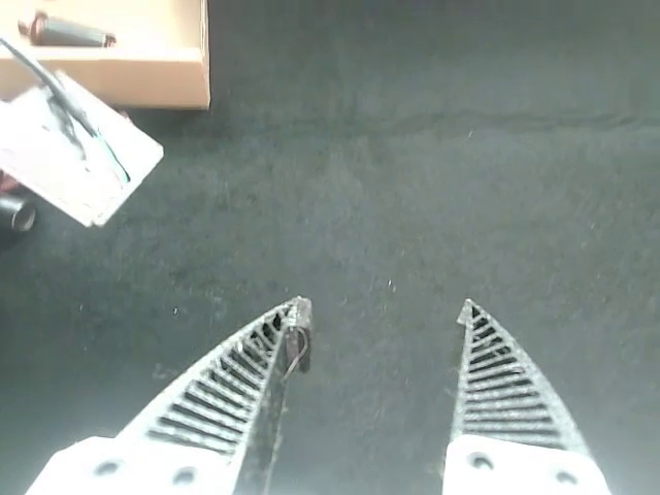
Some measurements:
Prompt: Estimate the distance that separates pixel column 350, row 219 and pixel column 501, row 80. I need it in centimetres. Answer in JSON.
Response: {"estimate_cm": 17.0}

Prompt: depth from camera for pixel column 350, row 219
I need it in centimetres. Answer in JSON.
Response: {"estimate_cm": 28.2}

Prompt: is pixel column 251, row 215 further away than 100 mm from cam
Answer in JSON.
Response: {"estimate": true}

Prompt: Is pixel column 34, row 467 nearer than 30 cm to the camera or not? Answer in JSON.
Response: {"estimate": true}

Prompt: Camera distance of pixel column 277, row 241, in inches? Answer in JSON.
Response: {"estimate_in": 10.6}

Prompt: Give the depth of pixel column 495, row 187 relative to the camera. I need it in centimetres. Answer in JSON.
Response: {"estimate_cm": 30.9}

